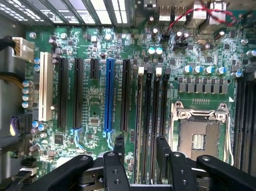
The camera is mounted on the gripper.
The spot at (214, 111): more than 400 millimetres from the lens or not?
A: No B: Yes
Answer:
A: No
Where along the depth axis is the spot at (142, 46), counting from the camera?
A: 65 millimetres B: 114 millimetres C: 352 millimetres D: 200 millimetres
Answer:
D: 200 millimetres
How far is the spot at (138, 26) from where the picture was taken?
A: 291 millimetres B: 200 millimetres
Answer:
B: 200 millimetres
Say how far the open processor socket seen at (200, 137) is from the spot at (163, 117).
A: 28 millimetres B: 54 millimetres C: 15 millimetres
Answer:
B: 54 millimetres
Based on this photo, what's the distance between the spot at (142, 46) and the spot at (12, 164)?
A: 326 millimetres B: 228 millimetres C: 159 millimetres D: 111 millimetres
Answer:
B: 228 millimetres
